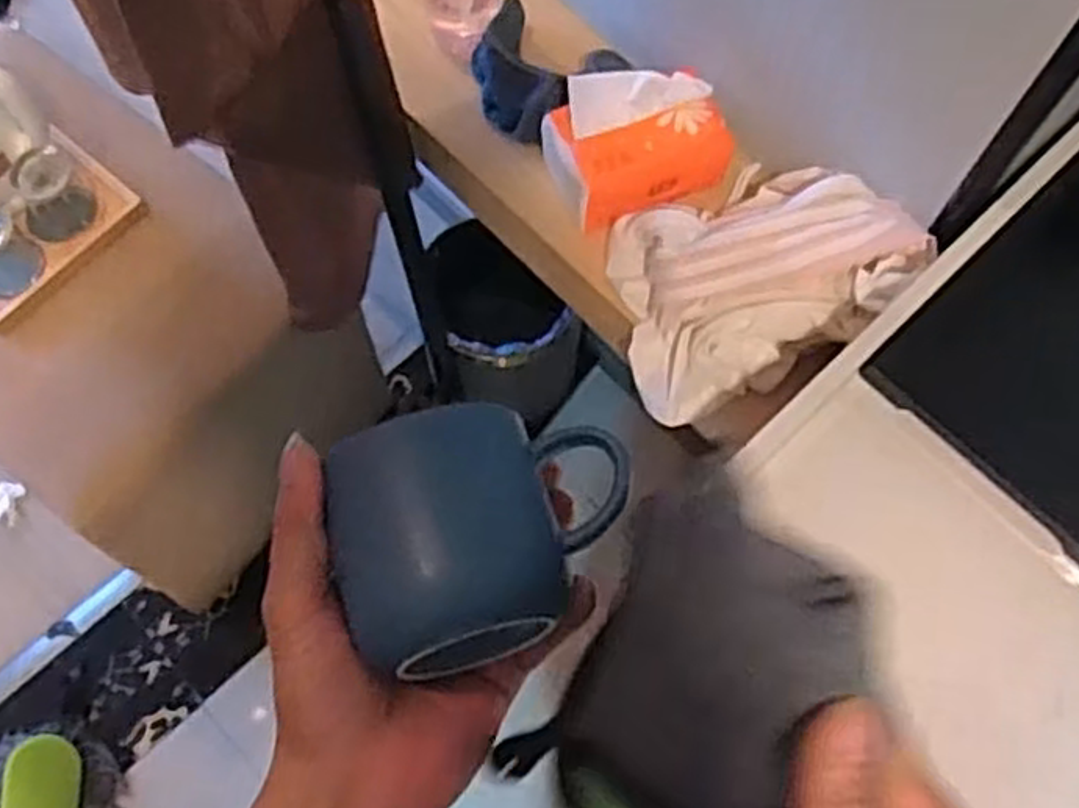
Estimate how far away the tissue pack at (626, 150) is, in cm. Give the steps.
Endpoints: (542, 150), (734, 150)
Physical size ≈ 16.9 cm
Size in the image = 734 − 542 = 192 px
Focal length ≈ 1050 px
Depth = focal length × physical size / size in the image = 1050 × 16.9 / 192 = 92.4 cm
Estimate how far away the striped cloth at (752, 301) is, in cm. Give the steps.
Endpoints: (628, 347), (935, 248)
Physical size ≈ 27.1 cm
Size in the image = √((935 − 628)² + (347 − 248)²) = 323 px
Depth = focal length × physical size / size in the image = 1050 × 27.1 / 323 = 88.1 cm
